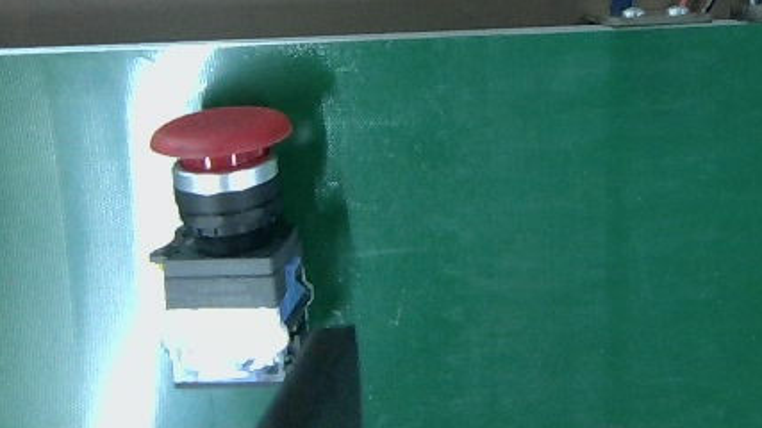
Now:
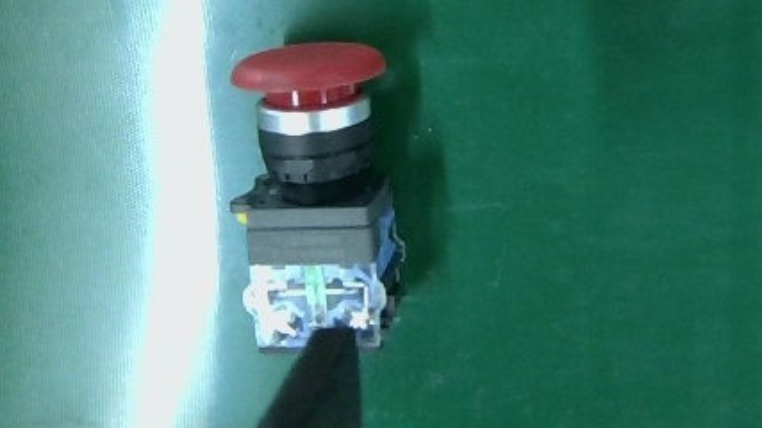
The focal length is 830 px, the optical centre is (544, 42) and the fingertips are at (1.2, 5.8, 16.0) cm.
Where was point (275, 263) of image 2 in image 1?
[189, 307]
